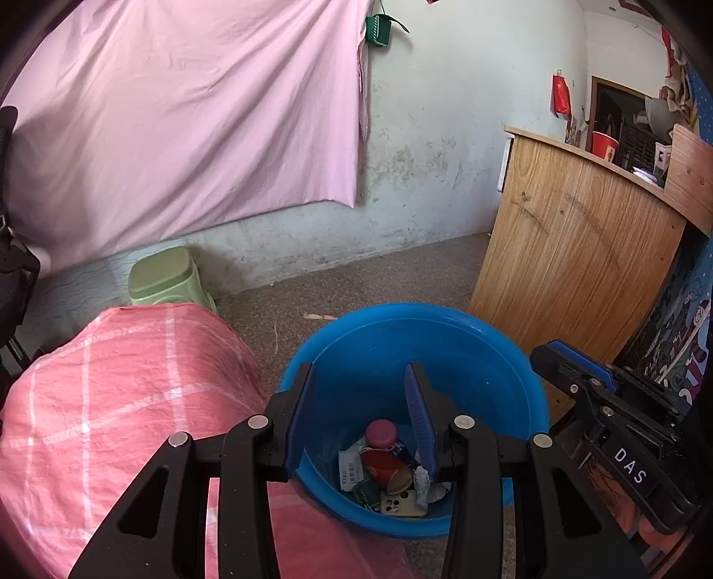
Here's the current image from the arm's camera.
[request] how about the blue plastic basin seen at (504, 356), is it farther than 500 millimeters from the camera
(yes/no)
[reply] no
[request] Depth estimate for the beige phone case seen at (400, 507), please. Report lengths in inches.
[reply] 13 inches
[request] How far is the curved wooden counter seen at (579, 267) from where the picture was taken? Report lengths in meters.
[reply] 0.38 meters
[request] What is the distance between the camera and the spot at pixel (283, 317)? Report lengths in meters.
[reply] 0.98 meters
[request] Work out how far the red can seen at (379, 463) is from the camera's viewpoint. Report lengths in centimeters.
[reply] 36 centimeters
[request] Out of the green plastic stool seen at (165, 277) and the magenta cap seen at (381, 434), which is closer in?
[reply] the magenta cap
